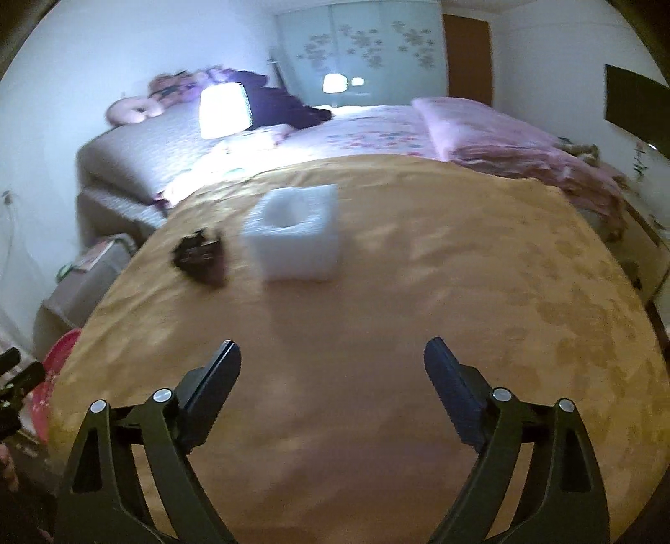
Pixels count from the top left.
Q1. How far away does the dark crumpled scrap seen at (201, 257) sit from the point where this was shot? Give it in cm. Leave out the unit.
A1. 18.7

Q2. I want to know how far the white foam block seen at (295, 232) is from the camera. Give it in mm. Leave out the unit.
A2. 166

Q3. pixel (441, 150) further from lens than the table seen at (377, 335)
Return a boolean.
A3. true

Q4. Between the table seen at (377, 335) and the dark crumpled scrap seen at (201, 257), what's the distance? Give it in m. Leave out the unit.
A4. 0.145

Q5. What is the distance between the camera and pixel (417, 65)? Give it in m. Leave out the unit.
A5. 2.394

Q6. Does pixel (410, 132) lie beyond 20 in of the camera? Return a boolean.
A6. true

